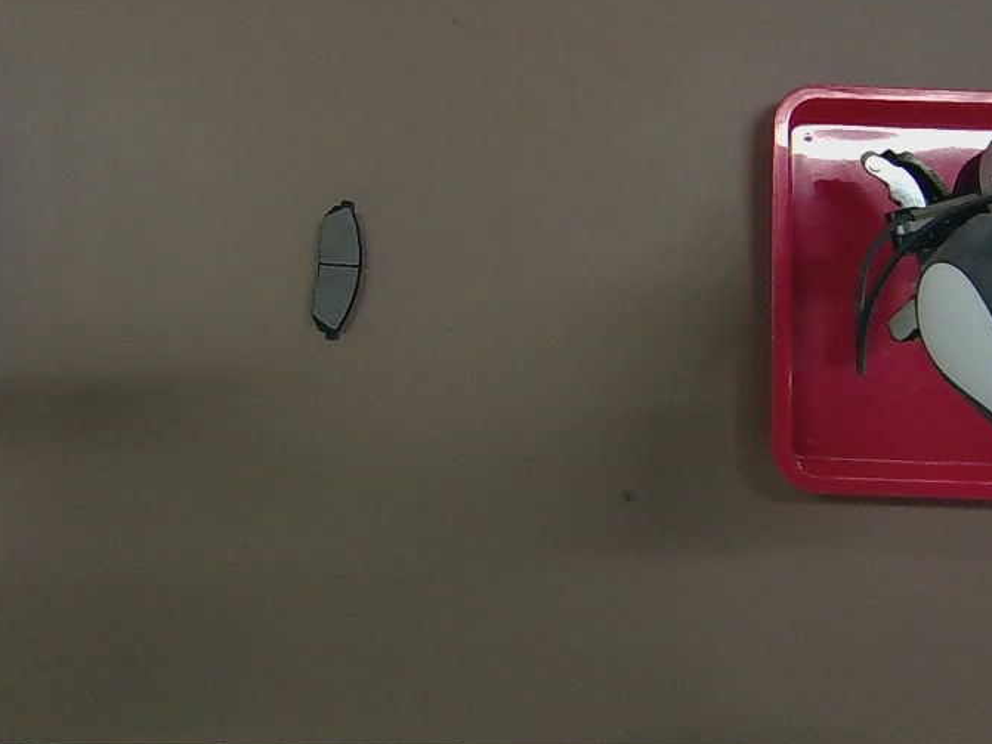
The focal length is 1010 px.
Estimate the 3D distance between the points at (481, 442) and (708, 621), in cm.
23.2
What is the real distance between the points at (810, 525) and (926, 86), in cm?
38.5
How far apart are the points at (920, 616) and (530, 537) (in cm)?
31.9
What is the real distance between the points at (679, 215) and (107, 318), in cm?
49.0
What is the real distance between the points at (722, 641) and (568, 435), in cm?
20.3
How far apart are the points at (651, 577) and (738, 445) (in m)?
0.130
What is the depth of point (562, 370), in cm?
84.6
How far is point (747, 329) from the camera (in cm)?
84.7
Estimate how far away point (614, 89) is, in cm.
87.4
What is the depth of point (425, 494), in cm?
83.8
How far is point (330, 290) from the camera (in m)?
0.842
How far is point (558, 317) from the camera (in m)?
0.850
